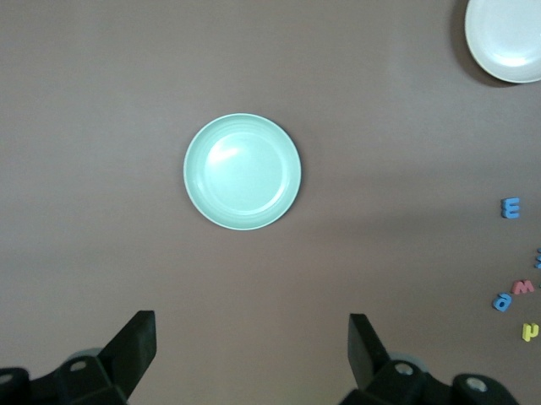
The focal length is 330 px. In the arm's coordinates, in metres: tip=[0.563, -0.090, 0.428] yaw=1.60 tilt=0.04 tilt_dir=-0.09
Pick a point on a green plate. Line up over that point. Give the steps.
Green plate: at (241, 160)
Spot straight below the gripper: (268, 210)
Error right in the picture ≈ -0.046 m
Error up in the picture ≈ 0.088 m
Picture right, in the arm's axes = (cos(yaw), sin(yaw)) = (cos(1.60), sin(1.60)) = (-0.029, 1.000)
Picture up, in the arm's axes = (-sin(yaw), cos(yaw)) = (-1.000, -0.029)
Move = error right × picture right + error up × picture up = -0.046 × (-0.029, 1.000) + 0.088 × (-1.000, -0.029) = (-0.087, -0.049) m
Target = tip + move = (0.563, -0.090) + (-0.087, -0.049) = (0.476, -0.139) m
Distance to move = √((-0.087)² + (-0.049)²) = 0.100 m
Lined up to begin with (within 0.02 m)? 0.100 ≥ 0.02, so no
